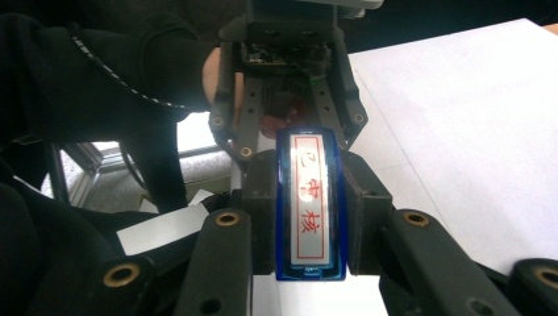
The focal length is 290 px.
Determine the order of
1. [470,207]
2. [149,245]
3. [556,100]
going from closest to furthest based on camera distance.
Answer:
[470,207], [149,245], [556,100]

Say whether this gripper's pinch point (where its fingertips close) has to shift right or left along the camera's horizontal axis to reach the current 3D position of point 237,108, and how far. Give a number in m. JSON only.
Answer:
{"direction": "left", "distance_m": 0.032}

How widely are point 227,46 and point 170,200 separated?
0.411 meters

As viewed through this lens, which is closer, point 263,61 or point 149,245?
point 263,61

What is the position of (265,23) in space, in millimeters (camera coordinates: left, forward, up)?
(6, 132, 62)

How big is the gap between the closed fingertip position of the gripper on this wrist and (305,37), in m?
0.075

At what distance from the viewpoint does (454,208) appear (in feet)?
0.876

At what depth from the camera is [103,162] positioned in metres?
1.493

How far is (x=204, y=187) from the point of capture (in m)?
1.267

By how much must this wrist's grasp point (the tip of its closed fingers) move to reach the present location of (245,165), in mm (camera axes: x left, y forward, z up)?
(25, 28, 3)

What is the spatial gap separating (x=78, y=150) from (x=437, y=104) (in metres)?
1.550

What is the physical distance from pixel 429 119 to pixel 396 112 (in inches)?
1.54

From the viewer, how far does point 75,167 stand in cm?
146.9

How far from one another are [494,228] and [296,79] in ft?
0.734

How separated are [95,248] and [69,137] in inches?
4.84

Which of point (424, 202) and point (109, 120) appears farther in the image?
point (109, 120)

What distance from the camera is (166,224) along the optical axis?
1.111 feet

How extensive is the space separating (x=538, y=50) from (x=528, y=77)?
0.071 meters

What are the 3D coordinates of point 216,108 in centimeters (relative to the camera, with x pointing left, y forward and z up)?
(3.3, 15.2, 2.6)

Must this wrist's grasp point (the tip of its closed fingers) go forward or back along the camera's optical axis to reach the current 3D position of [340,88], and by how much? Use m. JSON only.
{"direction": "forward", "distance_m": 0.052}

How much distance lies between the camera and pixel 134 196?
1302 millimetres

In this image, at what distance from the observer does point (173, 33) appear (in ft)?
0.874

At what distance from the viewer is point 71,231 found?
0.947ft

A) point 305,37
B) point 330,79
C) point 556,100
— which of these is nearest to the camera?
point 305,37

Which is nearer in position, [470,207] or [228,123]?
[228,123]

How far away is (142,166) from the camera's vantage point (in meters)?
0.451

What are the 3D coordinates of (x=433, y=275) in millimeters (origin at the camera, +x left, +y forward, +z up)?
(-28, 52, -22)
